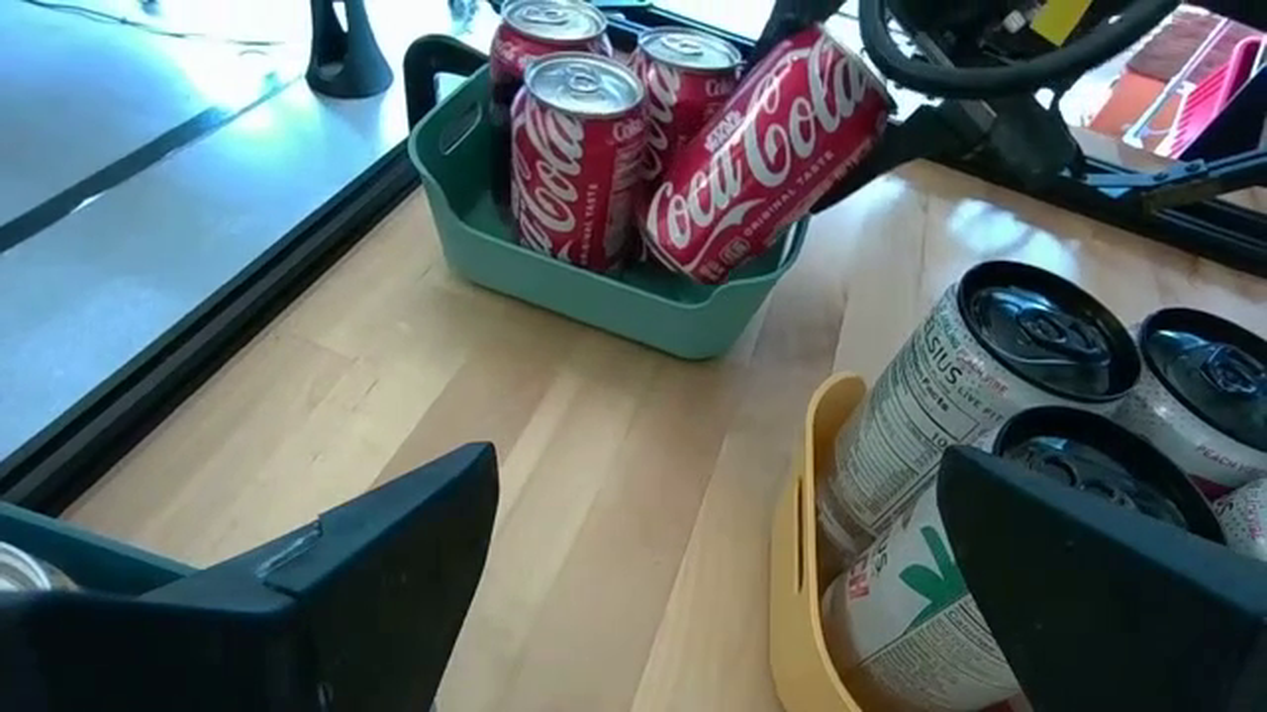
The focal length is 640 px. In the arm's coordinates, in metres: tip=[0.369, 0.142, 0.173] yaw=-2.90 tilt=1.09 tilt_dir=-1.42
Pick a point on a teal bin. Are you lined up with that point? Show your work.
Teal bin: at (592, 297)
Spot straight below the gripper: below the picture
Error right in the picture ≈ -0.014 m
Error up in the picture ≈ 0.194 m
Picture right, in the arm's axes = (cos(yaw), sin(yaw)) = (cos(-2.90), sin(-2.90)) = (-0.971, -0.239)
Picture up, in the arm's axes = (-sin(yaw), cos(yaw)) = (0.239, -0.971)
Move = error right · picture right + error up · picture up = -0.014 · (-0.971, -0.239) + 0.194 · (0.239, -0.971) = (0.060, -0.185) m
New position = tip + move = (0.369, 0.142) + (0.060, -0.185) = (0.429, -0.043) m
Length of the move = √(0.060² + (-0.185)²) = 0.194 m
Lined up (within 0.02 m)? 0.194 ≥ 0.02, so no
